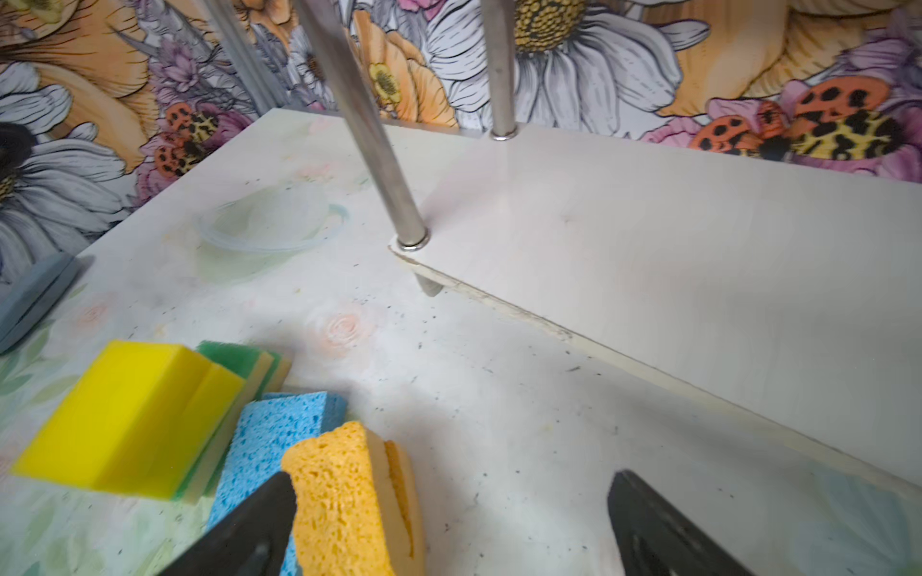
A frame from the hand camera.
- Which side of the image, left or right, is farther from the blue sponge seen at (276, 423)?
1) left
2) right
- 2
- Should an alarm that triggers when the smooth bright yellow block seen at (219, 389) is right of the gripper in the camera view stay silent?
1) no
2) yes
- 2
